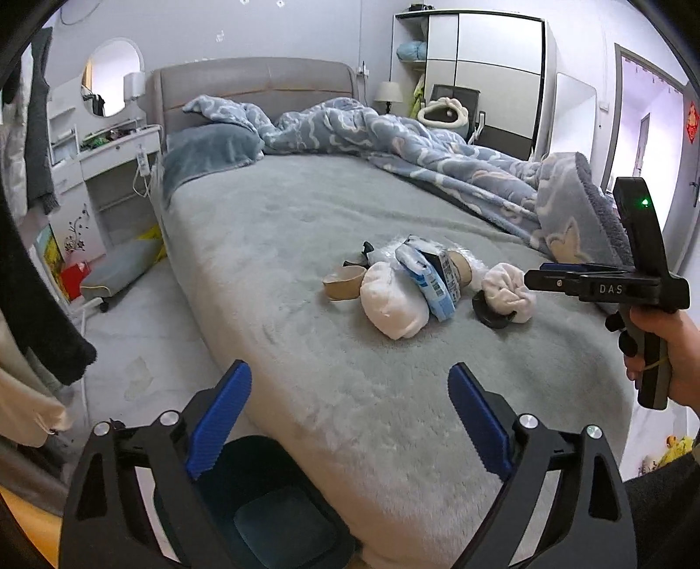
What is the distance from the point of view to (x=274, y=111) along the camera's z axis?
143.2 centimetres

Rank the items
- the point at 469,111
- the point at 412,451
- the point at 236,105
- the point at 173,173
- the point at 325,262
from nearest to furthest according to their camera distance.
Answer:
1. the point at 412,451
2. the point at 325,262
3. the point at 173,173
4. the point at 236,105
5. the point at 469,111

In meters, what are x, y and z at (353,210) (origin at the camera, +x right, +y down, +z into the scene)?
(0.010, -0.147, 0.481)

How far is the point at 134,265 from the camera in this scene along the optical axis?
3.185 feet

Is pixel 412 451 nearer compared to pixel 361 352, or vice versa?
pixel 412 451

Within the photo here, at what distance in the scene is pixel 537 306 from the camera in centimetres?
28.0

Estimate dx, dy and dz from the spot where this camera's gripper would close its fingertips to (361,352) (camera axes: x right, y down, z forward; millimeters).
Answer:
(12, 20, 101)

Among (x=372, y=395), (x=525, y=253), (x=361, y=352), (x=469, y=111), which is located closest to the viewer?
(x=372, y=395)

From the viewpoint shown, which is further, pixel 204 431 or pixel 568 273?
pixel 568 273

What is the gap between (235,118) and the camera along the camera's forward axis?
96.5cm

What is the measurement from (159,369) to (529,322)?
3.030ft

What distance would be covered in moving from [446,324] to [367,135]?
0.83 m

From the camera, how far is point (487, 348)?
0.754ft

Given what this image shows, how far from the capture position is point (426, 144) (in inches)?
27.24

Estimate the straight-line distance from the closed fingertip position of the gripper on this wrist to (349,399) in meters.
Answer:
0.09

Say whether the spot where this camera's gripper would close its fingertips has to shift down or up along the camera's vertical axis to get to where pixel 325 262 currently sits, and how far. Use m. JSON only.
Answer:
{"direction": "up", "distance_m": 0.070}

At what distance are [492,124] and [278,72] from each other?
166.8cm

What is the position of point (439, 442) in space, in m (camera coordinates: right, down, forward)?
(0.066, 0.111, 0.165)

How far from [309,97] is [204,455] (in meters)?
2.07

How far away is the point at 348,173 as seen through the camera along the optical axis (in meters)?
0.72

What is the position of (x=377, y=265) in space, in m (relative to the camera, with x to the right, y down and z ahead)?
(0.029, -0.023, 0.260)

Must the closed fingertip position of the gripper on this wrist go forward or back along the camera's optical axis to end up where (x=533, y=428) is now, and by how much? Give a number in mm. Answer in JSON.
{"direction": "back", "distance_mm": 70}

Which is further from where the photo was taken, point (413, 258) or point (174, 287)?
point (174, 287)

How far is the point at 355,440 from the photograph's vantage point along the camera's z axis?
181 millimetres

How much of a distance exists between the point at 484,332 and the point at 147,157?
161.6cm

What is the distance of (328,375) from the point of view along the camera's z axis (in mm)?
221

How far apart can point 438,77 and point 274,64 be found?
4.721 feet
